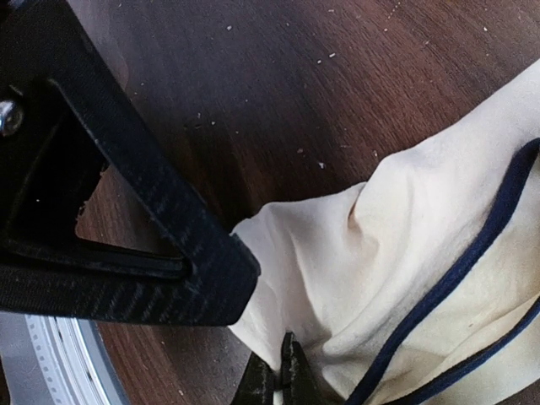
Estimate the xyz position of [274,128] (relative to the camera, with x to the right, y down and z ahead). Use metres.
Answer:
(0.000, -0.028, 0.109)

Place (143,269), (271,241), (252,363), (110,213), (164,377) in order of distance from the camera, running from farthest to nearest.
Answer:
(110,213), (164,377), (271,241), (252,363), (143,269)

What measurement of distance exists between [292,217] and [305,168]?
0.77 inches

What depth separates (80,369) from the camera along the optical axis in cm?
15.7

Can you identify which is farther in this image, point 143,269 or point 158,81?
point 158,81

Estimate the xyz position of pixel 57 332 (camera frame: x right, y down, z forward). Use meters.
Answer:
(-0.180, 0.110, 0.173)

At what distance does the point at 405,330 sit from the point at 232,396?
0.267 ft

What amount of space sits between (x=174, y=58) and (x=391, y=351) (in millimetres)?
167

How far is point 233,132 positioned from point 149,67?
0.081 meters

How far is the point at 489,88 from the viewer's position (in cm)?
7.7

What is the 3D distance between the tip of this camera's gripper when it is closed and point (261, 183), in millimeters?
64

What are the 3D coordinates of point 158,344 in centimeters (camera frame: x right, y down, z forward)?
(-5.9, 7.3, 12.4)

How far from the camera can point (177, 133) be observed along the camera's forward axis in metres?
0.129

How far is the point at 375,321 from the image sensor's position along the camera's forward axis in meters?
0.078

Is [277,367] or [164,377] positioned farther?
[164,377]

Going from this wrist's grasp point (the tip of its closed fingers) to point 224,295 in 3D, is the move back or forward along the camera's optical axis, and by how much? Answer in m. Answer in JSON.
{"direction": "back", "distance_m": 0.032}

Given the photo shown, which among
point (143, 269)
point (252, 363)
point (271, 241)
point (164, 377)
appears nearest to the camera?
point (143, 269)

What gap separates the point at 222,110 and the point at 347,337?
102 millimetres

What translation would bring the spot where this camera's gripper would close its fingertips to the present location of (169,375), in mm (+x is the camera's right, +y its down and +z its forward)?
(-55, 34, 28)

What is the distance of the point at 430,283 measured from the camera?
74mm

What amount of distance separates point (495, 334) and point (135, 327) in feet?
0.528

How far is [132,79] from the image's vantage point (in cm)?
15.1

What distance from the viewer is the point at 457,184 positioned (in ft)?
0.237

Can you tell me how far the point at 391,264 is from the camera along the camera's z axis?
0.079 m

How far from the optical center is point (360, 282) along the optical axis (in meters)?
0.083

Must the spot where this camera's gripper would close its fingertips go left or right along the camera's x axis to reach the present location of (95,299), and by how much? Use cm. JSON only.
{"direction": "left", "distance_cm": 3.6}

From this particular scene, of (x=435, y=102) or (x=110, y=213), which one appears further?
(x=110, y=213)
